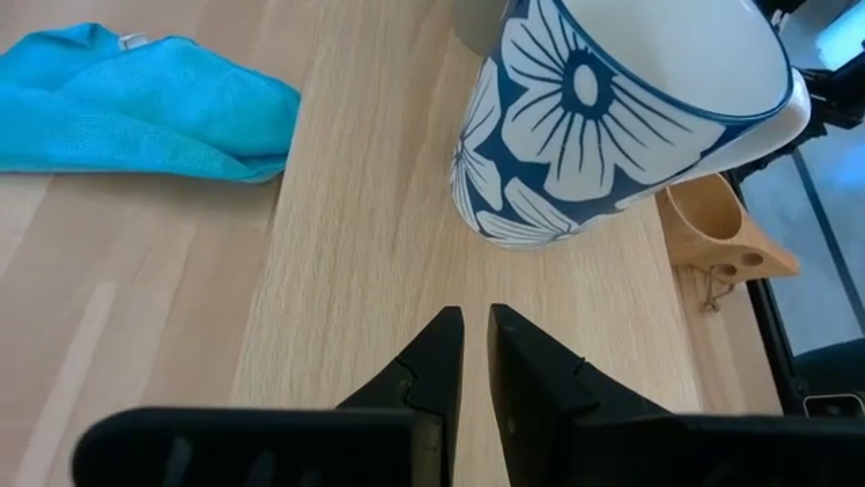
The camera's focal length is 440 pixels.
Relative to the end effector, the teal cloth at pixel (x=149, y=108) falls on the left.
Relative to where the jaws point in the wrist view, the teal cloth at pixel (x=149, y=108) is 44 millimetres up.
The arm's lateral step to align the jaws with the handle at pixel (x=781, y=127) is 93 millimetres to the right.
Measured along the approach axis, the fingertips are short of the handle at pixel (x=781, y=127) by 38 millimetres.
The approach-axis offset between the TCP and the teal cloth at pixel (x=149, y=108) is 215 millimetres.
